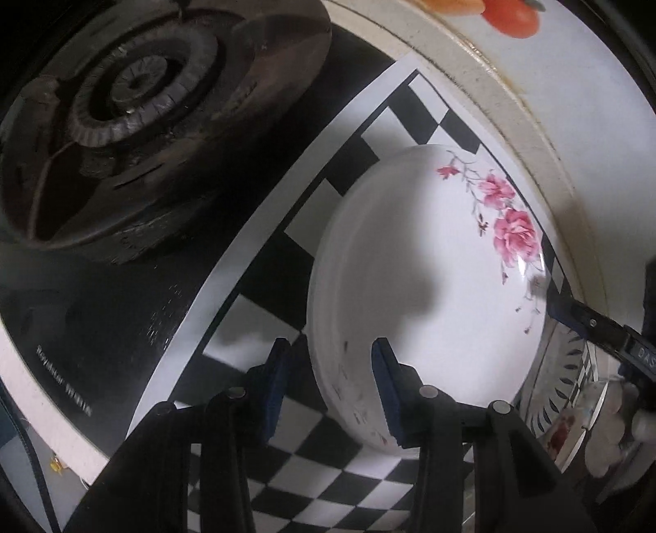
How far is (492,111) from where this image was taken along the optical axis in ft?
0.653

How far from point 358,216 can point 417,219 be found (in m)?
0.051

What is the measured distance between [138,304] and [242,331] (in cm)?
7.7

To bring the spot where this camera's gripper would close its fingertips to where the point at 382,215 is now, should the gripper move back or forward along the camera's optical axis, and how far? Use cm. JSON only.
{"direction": "forward", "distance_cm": 3.3}

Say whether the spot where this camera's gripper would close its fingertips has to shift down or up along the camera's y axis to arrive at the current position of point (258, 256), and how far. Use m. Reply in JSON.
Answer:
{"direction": "up", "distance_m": 0.048}

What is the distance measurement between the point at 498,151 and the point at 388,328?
0.785 feet

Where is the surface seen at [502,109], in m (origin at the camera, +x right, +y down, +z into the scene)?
(0.200, -0.194, 0.189)

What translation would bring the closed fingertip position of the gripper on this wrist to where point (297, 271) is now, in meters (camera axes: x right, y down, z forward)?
(-0.019, -0.039, 0.026)

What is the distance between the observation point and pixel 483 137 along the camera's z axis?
20.7cm

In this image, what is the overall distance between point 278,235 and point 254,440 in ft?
0.389

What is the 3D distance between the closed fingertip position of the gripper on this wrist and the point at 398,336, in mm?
72

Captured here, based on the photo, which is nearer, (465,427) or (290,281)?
(465,427)

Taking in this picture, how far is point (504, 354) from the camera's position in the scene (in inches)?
7.43

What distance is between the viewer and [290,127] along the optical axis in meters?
0.153

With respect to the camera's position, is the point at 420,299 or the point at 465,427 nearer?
the point at 465,427

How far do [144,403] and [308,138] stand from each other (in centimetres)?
22.5

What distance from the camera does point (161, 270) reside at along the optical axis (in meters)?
0.137

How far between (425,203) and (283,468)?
0.237 meters

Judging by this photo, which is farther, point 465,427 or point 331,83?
point 331,83

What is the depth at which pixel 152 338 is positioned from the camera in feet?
0.442

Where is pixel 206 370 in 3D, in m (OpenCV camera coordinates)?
(-0.080, 0.061, 0.143)

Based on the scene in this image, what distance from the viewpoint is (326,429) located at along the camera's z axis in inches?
6.62

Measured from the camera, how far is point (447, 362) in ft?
0.622

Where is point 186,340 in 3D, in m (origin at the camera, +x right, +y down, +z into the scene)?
(-0.091, 0.040, 0.140)

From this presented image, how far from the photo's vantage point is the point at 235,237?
0.147m
